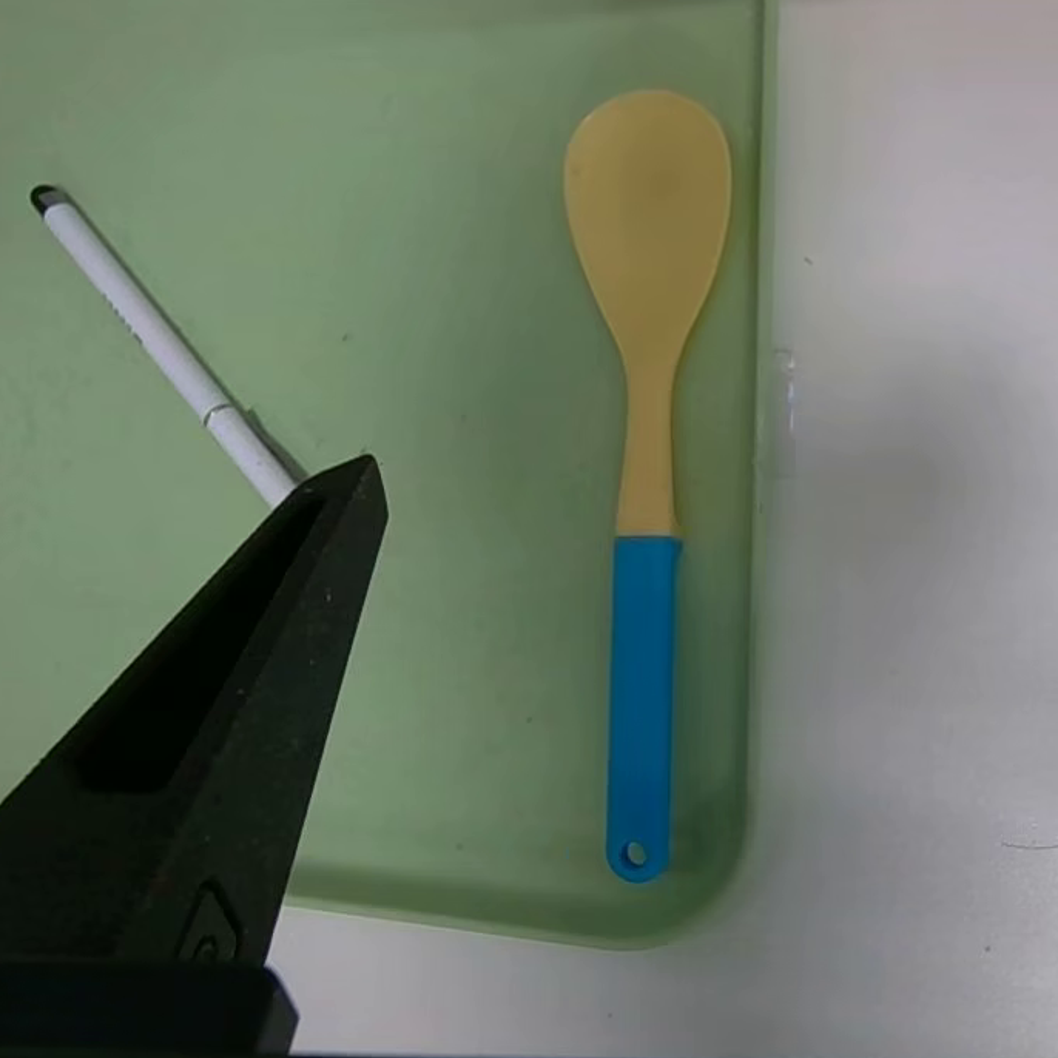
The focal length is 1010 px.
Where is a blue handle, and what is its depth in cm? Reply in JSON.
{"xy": [643, 554], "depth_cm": 22.9}
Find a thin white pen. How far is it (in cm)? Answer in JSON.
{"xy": [225, 423], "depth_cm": 26.5}
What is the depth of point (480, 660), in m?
0.254
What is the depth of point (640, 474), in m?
0.233
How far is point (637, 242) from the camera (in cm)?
23.6
